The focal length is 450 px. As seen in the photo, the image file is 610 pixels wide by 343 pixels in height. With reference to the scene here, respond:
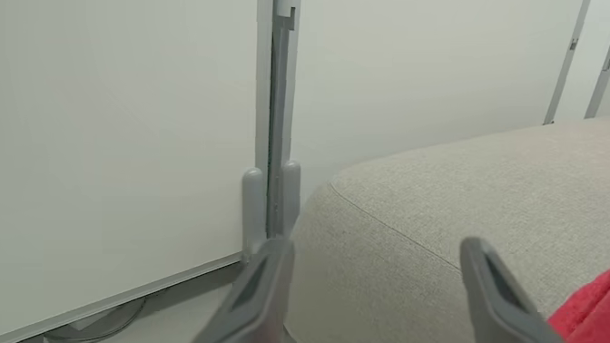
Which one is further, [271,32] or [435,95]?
[435,95]

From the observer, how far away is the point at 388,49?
0.874 meters

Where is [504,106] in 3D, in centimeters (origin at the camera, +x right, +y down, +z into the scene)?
(57.3, -19.3, 122.6)

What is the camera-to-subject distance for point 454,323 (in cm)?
35.7

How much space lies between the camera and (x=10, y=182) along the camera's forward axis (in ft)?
1.929

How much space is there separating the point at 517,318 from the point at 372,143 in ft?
2.934

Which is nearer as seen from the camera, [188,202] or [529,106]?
[188,202]

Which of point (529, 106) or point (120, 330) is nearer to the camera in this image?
point (120, 330)

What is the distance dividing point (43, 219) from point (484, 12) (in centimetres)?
94.0

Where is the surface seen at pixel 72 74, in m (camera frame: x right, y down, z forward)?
(-0.269, -0.112, 0.588)

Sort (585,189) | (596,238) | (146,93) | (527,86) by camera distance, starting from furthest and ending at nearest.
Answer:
(527,86) → (146,93) → (585,189) → (596,238)

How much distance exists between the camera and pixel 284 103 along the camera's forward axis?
0.783m

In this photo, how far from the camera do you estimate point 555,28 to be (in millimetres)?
1221

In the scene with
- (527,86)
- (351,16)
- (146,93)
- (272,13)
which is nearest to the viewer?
(146,93)

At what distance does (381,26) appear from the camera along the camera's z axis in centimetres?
84.5

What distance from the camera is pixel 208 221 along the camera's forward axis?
77.9 cm

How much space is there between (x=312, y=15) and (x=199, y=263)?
456 millimetres

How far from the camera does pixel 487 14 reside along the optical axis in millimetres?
1015

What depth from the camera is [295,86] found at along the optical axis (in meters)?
0.785

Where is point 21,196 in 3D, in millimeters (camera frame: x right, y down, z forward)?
(-340, 33, 600)

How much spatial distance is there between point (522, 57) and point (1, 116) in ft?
3.779

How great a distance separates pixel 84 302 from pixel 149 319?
0.123m

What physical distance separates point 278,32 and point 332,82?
14.1 cm
